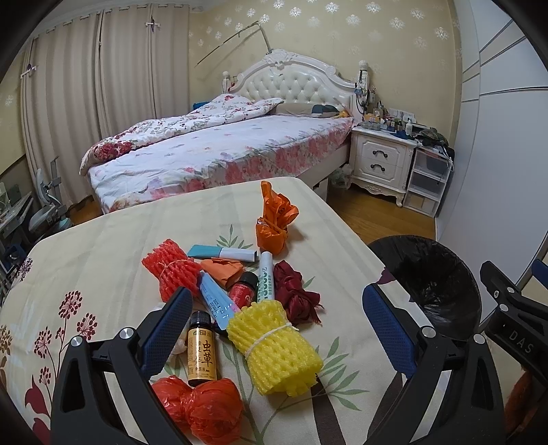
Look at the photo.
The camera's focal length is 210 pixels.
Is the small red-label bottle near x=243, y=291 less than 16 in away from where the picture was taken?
yes
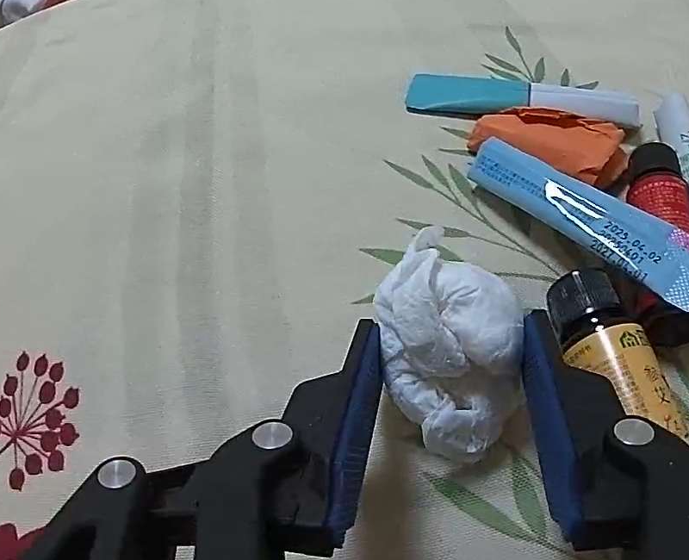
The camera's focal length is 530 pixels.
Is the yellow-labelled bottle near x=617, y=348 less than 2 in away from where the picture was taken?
no
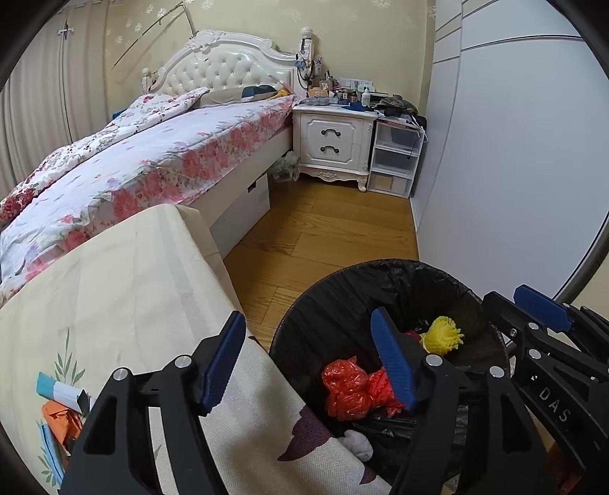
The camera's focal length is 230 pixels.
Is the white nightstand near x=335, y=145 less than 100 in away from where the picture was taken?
yes
